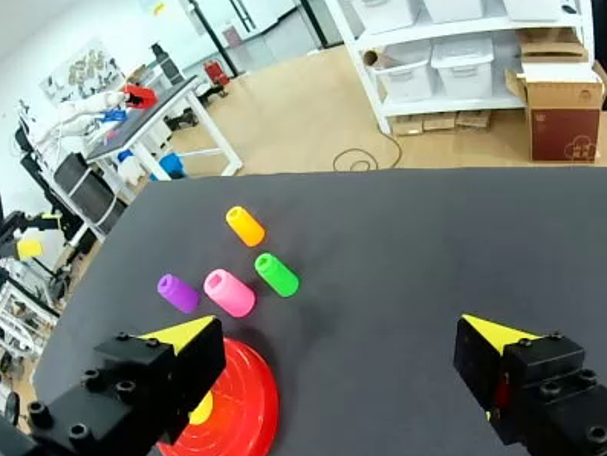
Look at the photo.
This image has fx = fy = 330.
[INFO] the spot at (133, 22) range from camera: 374.7 cm
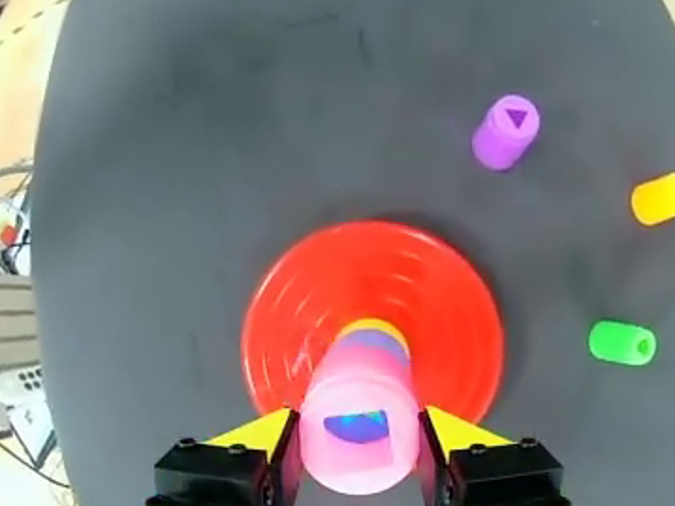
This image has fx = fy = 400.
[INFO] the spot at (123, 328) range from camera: 28.9 cm
